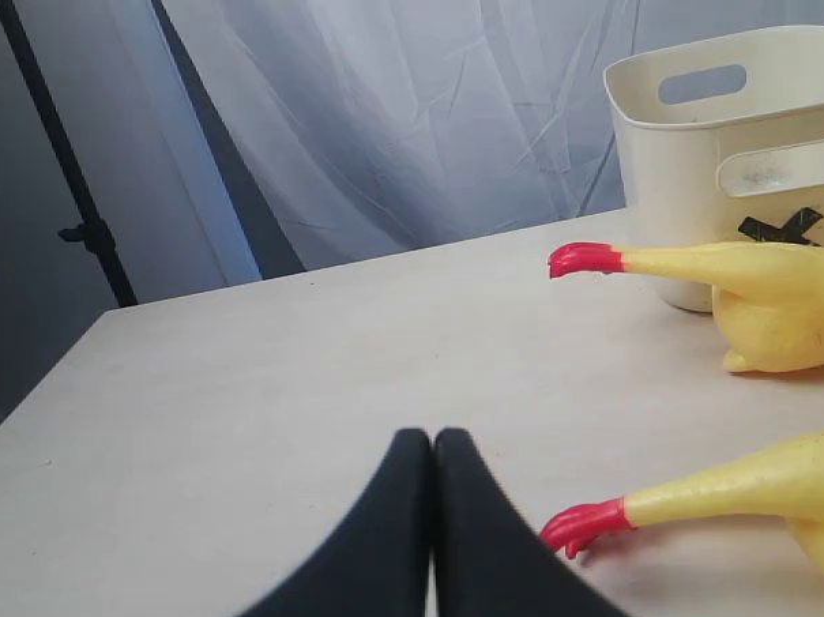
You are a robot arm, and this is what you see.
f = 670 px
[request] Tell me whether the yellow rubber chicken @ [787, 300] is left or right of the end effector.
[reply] right
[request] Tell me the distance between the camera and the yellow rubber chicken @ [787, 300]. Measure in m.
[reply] 0.381 m
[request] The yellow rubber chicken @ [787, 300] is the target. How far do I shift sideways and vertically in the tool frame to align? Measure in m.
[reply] right: 0.201 m, down: 0.064 m
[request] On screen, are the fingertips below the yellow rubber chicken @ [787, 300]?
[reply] yes
